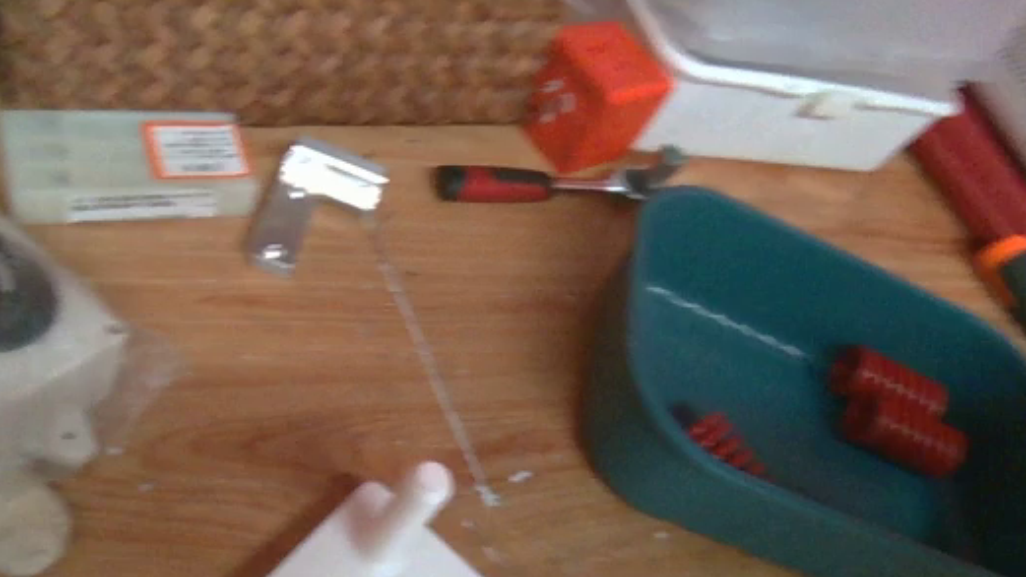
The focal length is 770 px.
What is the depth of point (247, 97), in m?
0.351
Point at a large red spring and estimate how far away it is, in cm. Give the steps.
Location: (863, 371)
Edges: (832, 367), (948, 392)
Apparent span = sqrt((948 - 832)^2 + (392 - 367)^2) = 119 px
True span: about 6.1 cm
Depth = focal length * true span / apparent span = 770 * 6.1 / 119 = 39.5 cm
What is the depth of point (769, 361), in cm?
41.6
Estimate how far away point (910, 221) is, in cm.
56.9
